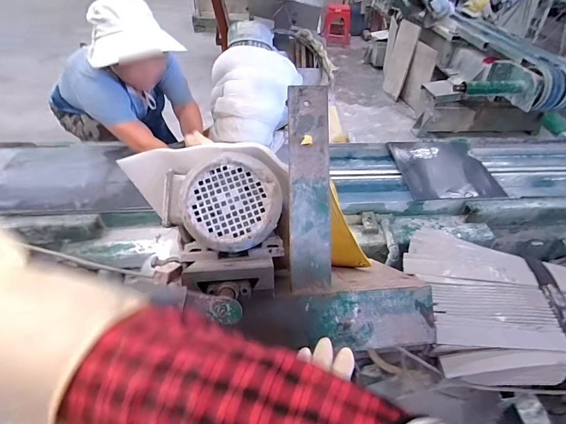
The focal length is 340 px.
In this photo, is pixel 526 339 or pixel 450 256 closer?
pixel 526 339

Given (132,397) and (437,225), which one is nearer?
(132,397)

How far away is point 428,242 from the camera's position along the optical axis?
82.3 centimetres

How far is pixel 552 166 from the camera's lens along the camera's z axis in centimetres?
120.6

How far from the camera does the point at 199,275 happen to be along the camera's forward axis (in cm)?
45.6

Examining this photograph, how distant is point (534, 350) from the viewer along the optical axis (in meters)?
0.65

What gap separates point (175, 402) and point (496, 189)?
1108 mm

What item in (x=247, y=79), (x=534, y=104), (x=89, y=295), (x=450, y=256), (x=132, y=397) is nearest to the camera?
(x=132, y=397)

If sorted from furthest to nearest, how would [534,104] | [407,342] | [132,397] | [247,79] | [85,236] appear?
1. [534,104]
2. [247,79]
3. [85,236]
4. [407,342]
5. [132,397]

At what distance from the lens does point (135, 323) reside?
0.24 metres

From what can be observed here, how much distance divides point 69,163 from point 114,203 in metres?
0.24

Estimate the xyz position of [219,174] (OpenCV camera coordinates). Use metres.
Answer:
(-0.092, -0.056, 0.499)

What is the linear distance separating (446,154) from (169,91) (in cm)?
95.9

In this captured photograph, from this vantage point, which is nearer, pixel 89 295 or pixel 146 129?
pixel 89 295

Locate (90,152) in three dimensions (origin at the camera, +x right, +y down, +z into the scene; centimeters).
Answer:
(-59.4, -19.1, 108.9)

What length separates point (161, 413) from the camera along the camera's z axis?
213mm

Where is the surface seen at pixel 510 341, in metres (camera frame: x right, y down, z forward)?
(0.457, 0.259, 0.657)

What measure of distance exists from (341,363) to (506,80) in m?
2.62

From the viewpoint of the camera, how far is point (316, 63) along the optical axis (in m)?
1.23

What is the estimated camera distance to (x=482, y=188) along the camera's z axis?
102.5cm

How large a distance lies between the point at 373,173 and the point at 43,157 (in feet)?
3.38

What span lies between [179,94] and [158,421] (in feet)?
3.55

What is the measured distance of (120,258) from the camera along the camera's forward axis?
0.89 m
